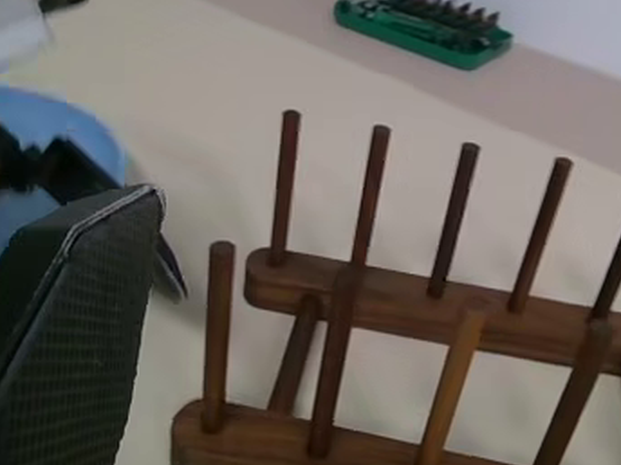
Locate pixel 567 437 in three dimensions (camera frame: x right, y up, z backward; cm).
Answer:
(8.1, -6.4, -22.5)

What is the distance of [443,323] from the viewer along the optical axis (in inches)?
12.67

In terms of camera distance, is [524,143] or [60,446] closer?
[60,446]

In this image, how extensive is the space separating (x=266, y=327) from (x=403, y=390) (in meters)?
0.067

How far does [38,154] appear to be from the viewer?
26.1cm

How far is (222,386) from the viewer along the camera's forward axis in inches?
9.73

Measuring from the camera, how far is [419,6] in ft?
2.267

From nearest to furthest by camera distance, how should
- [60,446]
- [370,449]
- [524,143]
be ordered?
1. [60,446]
2. [370,449]
3. [524,143]

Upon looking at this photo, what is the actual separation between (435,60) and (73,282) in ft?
1.965

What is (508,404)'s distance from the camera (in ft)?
0.975

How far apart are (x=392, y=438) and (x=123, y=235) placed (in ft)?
0.634

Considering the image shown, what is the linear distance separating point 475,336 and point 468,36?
47.5 cm

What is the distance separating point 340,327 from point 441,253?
0.102 metres

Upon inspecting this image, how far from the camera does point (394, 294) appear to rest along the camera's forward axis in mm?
329

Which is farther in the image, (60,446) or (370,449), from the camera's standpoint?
(370,449)

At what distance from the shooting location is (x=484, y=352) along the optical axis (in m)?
0.323

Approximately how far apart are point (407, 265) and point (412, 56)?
322mm

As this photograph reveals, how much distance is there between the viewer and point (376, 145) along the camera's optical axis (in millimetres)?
313

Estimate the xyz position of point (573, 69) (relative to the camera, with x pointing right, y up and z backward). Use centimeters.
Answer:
(25.3, 15.7, -65.8)

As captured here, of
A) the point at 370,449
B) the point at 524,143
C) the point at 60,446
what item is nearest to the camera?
the point at 60,446

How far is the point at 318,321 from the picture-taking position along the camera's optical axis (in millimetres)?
323

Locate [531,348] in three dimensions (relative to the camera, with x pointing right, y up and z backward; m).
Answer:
(0.099, -0.052, -0.319)
